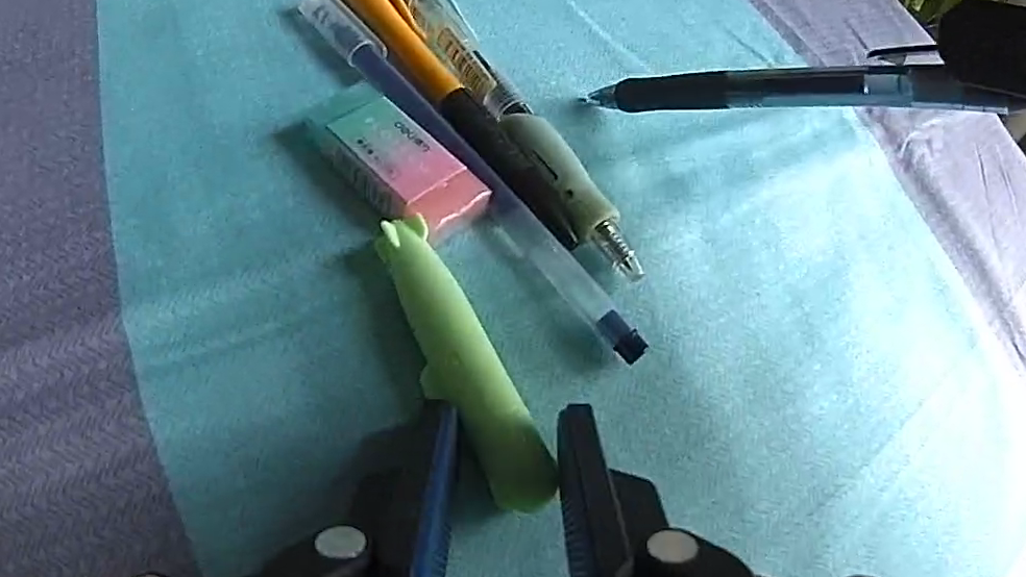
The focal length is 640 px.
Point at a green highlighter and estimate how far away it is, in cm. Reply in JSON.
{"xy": [463, 374], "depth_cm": 12.3}
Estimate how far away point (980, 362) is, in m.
0.178
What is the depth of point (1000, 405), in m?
0.171
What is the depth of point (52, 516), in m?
0.095
